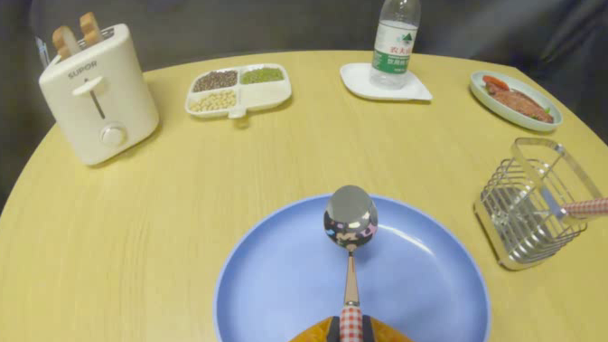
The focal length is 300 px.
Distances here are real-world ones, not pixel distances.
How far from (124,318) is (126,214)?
12.7cm

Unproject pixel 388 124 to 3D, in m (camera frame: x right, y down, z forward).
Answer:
(0.114, -0.075, 0.391)

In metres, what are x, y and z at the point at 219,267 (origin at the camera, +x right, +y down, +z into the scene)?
(-0.075, 0.091, 0.234)

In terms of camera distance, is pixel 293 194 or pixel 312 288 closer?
pixel 312 288

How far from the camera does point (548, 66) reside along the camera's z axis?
0.671 meters

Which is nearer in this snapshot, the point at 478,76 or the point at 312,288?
the point at 312,288

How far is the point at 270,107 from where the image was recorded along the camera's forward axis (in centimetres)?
40.1

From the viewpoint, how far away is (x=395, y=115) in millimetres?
409

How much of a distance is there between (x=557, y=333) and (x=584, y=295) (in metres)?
0.068

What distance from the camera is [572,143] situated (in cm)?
38.9

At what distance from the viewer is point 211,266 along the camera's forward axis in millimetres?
234

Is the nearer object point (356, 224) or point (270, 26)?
point (356, 224)

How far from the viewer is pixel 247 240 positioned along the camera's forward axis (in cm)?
22.3

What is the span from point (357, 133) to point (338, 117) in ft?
0.152

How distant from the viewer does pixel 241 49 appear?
0.650 meters

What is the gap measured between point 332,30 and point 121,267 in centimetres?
66.7

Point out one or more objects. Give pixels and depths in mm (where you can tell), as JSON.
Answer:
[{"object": "water bottle", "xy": [397, 33]}, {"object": "toaster", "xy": [98, 93]}, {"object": "wire cutlery holder", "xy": [531, 214]}, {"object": "white coaster", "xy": [359, 83], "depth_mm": 470}, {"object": "spoon", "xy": [350, 257]}, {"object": "wooden table", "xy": [134, 230], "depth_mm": 263}]

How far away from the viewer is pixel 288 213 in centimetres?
24.5
